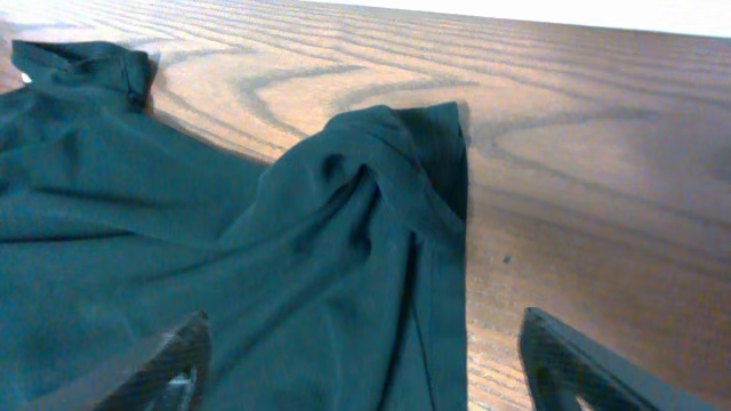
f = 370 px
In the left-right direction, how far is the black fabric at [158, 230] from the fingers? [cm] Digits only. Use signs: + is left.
+15.8

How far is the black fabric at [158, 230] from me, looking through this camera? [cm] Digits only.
28.3

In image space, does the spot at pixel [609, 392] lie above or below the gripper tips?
below

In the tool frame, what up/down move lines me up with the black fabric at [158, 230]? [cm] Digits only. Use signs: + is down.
+6.5

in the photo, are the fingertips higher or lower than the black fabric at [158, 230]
lower

